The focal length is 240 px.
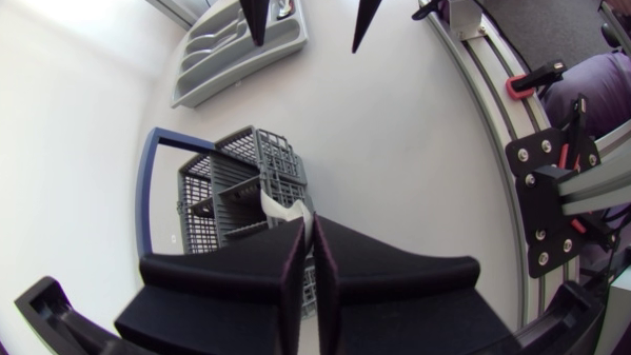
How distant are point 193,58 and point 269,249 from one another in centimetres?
63.4

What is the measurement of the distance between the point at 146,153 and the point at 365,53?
345mm

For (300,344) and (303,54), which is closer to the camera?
(300,344)

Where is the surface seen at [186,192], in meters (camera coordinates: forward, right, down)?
(0.305, -0.182, 0.024)

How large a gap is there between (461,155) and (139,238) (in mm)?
360

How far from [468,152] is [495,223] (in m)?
0.099

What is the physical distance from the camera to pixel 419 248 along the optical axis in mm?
267

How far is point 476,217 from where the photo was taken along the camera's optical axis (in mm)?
243

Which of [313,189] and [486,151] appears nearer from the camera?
[486,151]

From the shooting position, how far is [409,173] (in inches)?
11.42

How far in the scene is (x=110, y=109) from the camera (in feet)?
1.837

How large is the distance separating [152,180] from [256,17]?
0.590m

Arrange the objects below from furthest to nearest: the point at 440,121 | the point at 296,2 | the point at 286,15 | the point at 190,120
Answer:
1. the point at 190,120
2. the point at 286,15
3. the point at 296,2
4. the point at 440,121

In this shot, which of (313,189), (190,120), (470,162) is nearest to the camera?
(470,162)

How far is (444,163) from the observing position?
272mm

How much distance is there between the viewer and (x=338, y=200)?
0.323 meters

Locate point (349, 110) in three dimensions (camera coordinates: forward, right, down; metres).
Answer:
(0.342, 0.050, -0.099)

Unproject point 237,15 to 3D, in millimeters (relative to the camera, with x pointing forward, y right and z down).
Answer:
(525, -216, -445)

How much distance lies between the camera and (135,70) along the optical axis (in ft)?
2.171

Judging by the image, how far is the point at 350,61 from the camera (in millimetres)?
357

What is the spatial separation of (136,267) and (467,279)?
79.7 centimetres

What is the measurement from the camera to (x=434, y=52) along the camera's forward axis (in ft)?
0.979
